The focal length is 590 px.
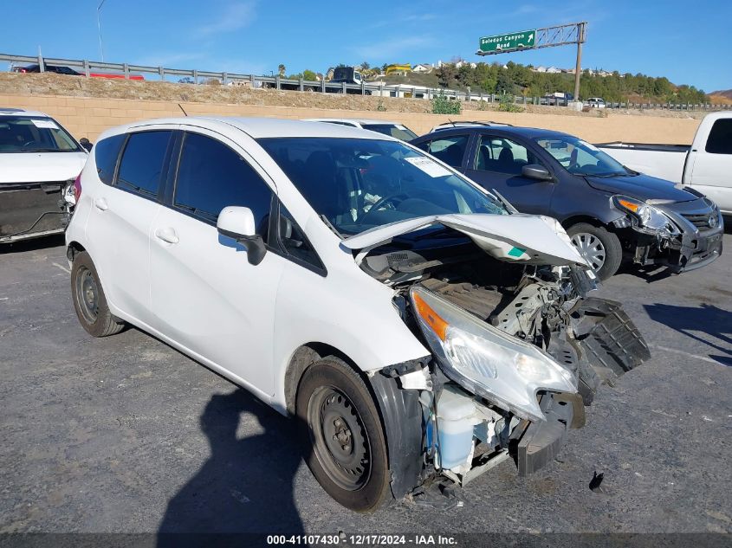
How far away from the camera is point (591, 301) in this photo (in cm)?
353

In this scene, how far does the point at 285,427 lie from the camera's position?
11.9 ft

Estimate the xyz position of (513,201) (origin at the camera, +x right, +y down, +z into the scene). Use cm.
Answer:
(182, -90, 726)

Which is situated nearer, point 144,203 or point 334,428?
point 334,428

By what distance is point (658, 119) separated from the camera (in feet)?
128

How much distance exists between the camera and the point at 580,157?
24.6 feet

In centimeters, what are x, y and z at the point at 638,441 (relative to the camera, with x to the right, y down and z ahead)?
(165, 101, 356)

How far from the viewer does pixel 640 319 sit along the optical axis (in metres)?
5.74

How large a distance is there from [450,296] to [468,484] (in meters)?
1.02

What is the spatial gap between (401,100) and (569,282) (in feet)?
106

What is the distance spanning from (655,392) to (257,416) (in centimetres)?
279

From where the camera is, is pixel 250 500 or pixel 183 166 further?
pixel 183 166

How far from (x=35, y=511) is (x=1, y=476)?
16.9 inches

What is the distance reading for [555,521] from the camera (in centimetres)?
284

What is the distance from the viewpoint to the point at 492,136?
7750 mm

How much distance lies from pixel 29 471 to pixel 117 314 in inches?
62.7

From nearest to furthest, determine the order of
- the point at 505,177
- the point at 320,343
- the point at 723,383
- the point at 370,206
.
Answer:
the point at 320,343 → the point at 370,206 → the point at 723,383 → the point at 505,177

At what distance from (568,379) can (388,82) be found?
77.0 m

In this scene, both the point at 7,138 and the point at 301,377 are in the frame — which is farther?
the point at 7,138

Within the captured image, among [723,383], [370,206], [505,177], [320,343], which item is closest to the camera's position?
[320,343]

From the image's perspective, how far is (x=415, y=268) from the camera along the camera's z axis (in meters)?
2.93

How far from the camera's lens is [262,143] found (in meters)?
3.48

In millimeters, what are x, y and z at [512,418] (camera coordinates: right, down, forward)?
(662, 655, 2662)
